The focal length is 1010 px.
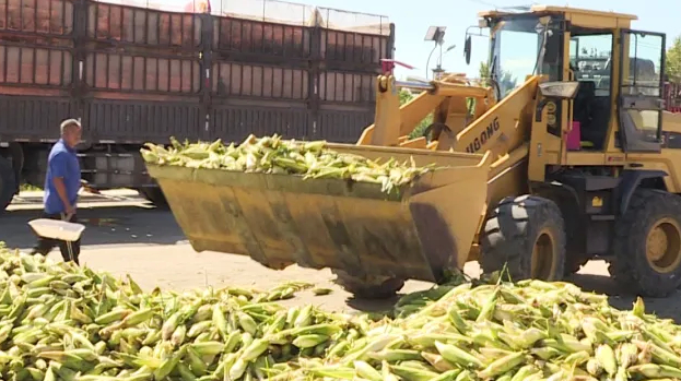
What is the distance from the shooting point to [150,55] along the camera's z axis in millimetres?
17612

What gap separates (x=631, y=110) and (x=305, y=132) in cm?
947

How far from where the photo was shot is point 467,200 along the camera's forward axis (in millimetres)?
8324

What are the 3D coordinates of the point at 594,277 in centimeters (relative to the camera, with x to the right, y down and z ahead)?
(314, 108, 1241)

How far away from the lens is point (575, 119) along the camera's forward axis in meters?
10.9

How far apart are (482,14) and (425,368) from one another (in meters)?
6.47

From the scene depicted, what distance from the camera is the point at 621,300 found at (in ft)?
35.4

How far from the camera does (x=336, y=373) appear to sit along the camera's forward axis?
5522 mm

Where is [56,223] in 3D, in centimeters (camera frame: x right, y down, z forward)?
(-265, 30, 946)

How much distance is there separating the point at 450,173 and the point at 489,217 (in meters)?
1.86

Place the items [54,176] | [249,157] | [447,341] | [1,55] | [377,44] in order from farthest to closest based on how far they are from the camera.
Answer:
[377,44] → [1,55] → [54,176] → [249,157] → [447,341]

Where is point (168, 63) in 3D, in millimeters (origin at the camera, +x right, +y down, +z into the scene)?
(-3036, -2247, 17827)

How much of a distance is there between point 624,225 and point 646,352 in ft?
18.1

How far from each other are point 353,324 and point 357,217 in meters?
1.33

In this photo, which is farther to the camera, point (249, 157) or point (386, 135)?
point (386, 135)

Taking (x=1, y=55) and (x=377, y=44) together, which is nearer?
(x=1, y=55)

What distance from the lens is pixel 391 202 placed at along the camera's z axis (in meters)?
7.75

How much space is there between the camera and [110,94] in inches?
680

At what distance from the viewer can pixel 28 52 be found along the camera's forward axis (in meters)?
16.3

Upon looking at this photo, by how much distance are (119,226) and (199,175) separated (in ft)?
27.1

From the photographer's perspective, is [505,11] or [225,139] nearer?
[505,11]

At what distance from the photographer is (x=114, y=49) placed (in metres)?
17.2

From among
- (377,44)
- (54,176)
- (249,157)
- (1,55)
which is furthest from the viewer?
(377,44)
